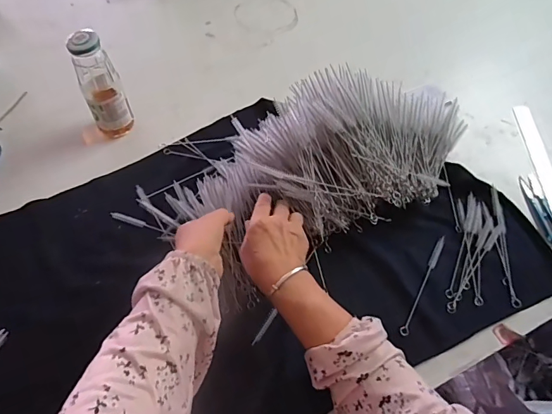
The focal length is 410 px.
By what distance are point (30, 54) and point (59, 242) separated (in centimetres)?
44.2

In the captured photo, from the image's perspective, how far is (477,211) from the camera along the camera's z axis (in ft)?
2.020

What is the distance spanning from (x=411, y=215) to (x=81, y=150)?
1.736 feet

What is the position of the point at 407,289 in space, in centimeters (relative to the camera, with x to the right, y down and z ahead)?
(17.2, 10.8, 54.0)

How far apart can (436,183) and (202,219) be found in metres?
0.339

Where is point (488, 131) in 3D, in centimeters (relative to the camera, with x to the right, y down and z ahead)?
(37.2, -13.2, 72.4)

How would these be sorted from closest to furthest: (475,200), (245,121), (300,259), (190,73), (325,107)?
1. (300,259)
2. (325,107)
3. (475,200)
4. (245,121)
5. (190,73)

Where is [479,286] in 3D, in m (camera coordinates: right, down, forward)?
(0.272, 0.106, 0.552)

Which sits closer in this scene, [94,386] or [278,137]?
[94,386]

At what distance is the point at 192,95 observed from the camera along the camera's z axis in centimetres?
74.6

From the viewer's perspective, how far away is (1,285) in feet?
1.716

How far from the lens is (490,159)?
677 mm

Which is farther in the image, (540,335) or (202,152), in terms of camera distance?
(540,335)

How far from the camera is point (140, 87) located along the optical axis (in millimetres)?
766

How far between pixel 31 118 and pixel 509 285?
790 millimetres

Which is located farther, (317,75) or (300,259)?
(317,75)

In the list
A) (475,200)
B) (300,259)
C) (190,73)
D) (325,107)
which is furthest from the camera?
(190,73)

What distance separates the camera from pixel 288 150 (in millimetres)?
550

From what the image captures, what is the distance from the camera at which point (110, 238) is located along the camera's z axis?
1.886 ft

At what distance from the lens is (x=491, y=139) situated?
70.3 cm

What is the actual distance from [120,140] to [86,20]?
0.365m

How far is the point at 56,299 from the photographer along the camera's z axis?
527 millimetres

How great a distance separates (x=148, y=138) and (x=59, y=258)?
0.234 m
